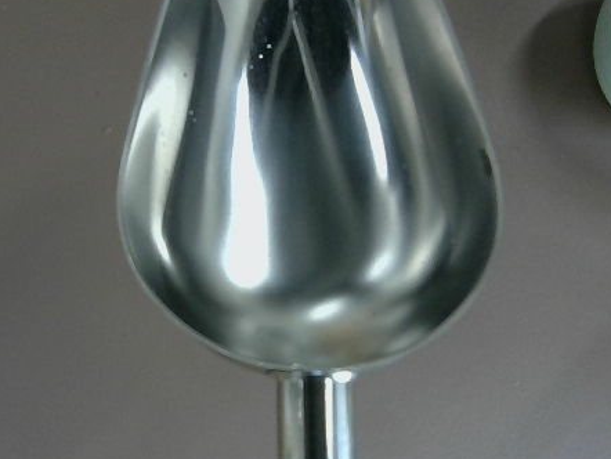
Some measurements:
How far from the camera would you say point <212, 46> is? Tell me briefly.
About 0.136m from the camera.
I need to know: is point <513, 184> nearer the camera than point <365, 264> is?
No
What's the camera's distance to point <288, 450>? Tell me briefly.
Point <288, 450> sits about 0.119m away.
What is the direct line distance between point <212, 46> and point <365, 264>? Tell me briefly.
Roughly 0.057m in a straight line.
